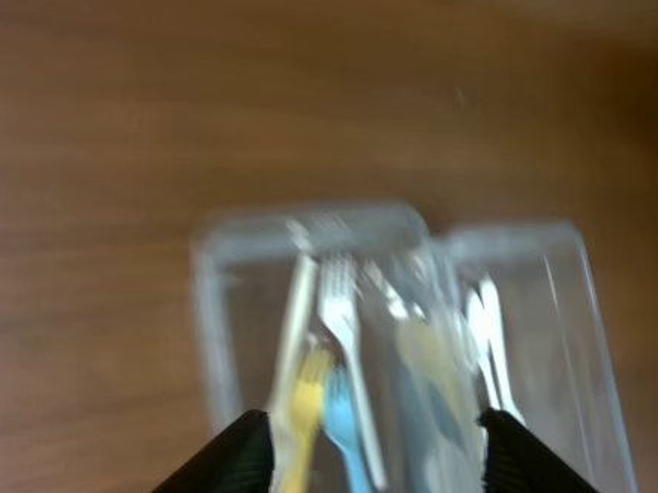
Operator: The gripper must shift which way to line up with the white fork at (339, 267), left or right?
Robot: left
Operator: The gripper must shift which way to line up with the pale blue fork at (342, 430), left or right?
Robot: left
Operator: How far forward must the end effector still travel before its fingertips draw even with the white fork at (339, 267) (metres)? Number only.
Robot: 0.258
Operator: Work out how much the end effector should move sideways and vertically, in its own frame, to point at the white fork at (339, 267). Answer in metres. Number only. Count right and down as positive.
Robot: -0.032, 0.094
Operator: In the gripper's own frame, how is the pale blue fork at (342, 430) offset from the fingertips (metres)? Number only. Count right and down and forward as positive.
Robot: -0.028, 0.187, 0.186
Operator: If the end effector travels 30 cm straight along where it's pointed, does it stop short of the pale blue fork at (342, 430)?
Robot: No.
